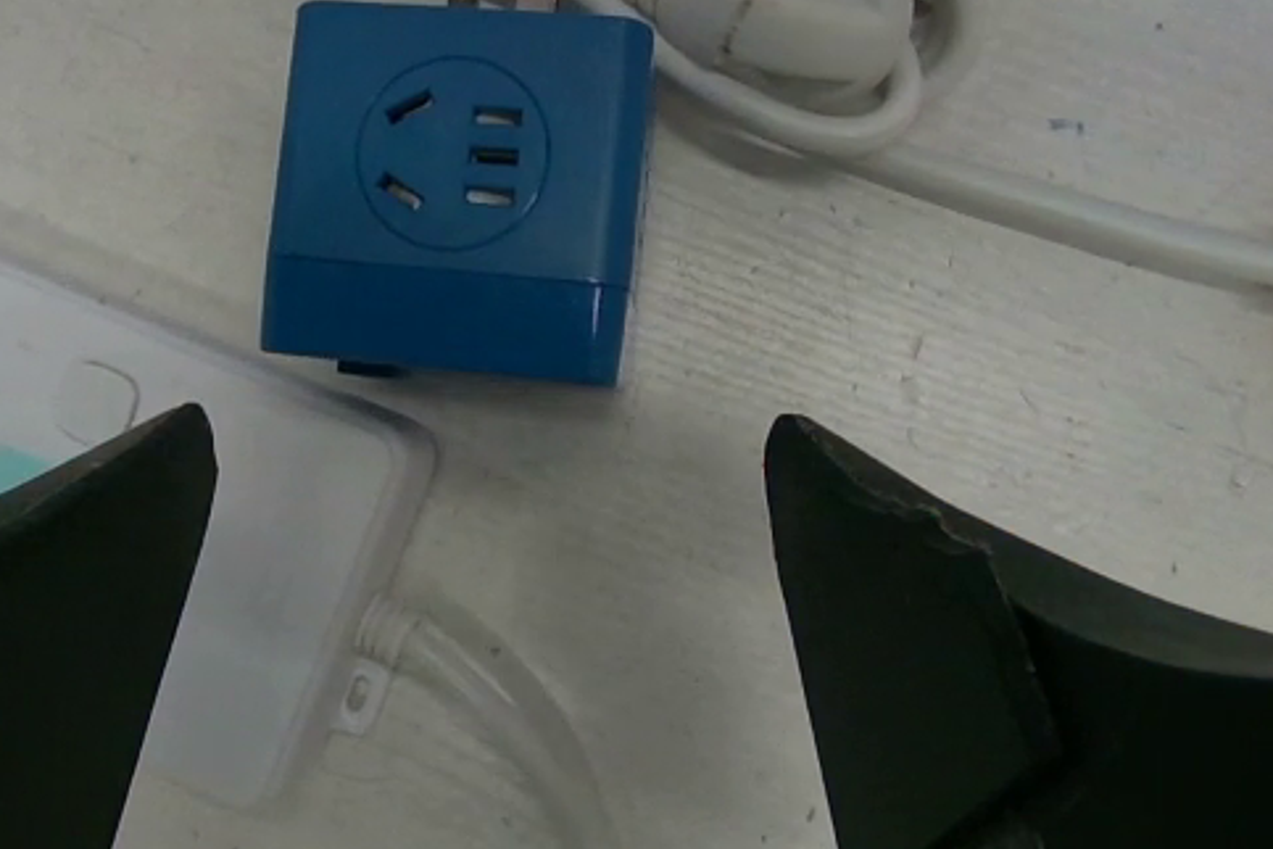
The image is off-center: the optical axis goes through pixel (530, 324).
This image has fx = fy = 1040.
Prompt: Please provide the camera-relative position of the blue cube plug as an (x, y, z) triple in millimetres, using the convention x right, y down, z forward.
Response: (-11, -25, 163)

